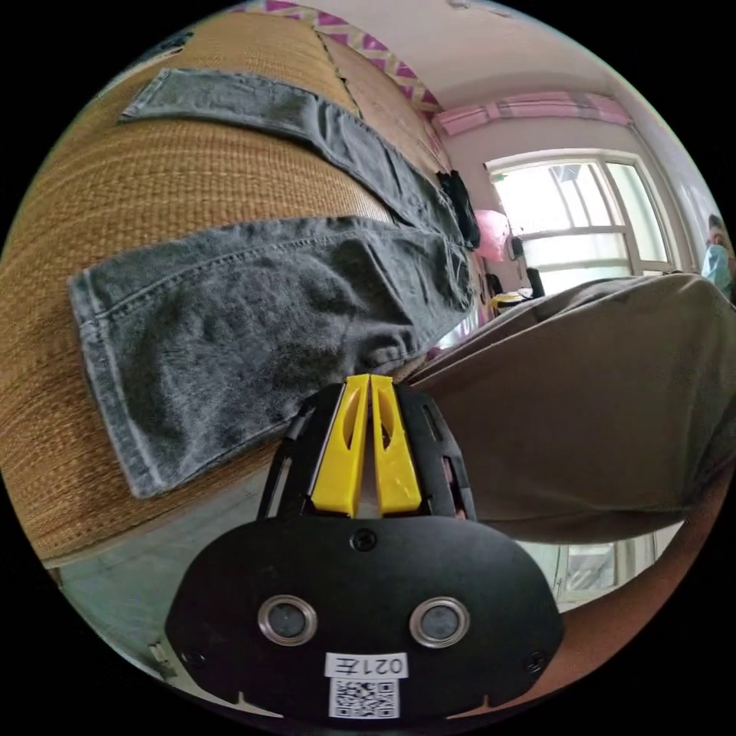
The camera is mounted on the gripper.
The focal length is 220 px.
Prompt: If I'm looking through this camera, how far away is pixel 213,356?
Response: Pixel 213,356 sits about 14.3 cm away.

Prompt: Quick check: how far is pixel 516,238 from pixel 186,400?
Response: 212.7 cm

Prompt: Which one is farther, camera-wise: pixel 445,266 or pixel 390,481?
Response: Pixel 445,266 is deeper.

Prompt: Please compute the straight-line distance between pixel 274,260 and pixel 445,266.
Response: roughly 53.3 cm

